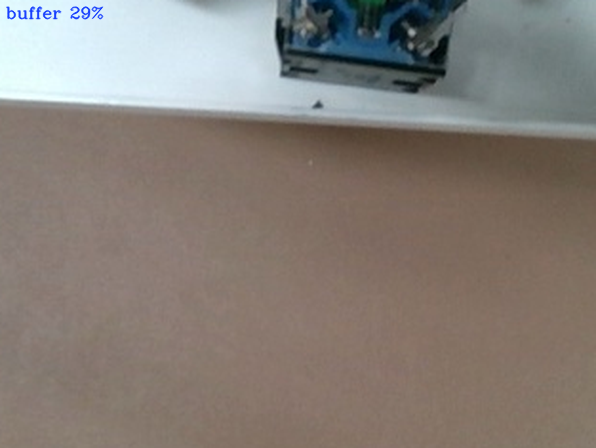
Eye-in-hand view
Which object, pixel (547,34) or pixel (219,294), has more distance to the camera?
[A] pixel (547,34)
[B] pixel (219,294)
[B]

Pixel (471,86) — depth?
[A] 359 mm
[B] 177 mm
[B]

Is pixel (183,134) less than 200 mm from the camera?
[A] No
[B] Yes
[A]

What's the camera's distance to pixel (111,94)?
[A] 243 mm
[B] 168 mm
[B]

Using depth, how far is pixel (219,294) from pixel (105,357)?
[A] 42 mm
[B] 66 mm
[B]

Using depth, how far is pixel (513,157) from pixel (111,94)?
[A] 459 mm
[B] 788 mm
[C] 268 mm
[C]

